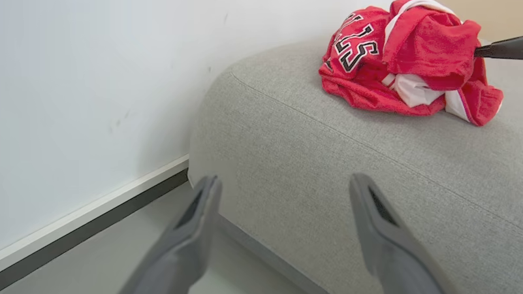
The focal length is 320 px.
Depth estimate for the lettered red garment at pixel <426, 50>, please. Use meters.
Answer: around 0.38 m
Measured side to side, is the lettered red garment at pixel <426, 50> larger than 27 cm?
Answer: no
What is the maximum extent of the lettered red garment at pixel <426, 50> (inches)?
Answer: around 8 in
